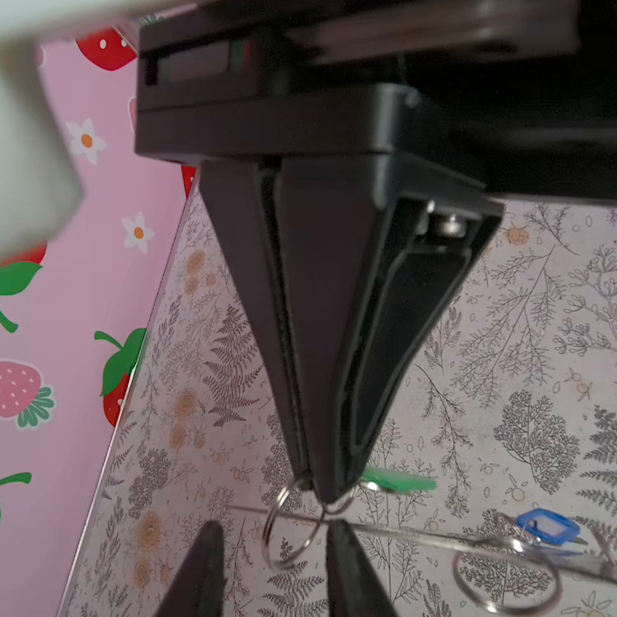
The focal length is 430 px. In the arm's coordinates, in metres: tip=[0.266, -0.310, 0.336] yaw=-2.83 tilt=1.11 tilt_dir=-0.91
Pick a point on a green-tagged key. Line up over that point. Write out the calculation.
Green-tagged key: at (408, 480)
Going straight down, the gripper lands at: (514, 558)
Offset right in the picture ≈ -0.070 m
Offset up in the picture ≈ 0.057 m
Picture right, in the arm's axes = (cos(yaw), sin(yaw)) = (cos(-2.83), sin(-2.83)) = (-0.952, -0.307)
Picture up, in the arm's axes = (-sin(yaw), cos(yaw)) = (0.307, -0.952)
Move = offset right × picture right + offset up × picture up = -0.070 × (-0.952, -0.307) + 0.057 × (0.307, -0.952) = (0.084, -0.033) m
Target = tip + move = (0.266, -0.310) + (0.084, -0.033) = (0.350, -0.343) m
Length of the move = √(0.084² + (-0.033)²) = 0.090 m
Lined up before moving (within 0.02 m)? 0.090 ≥ 0.02, so no
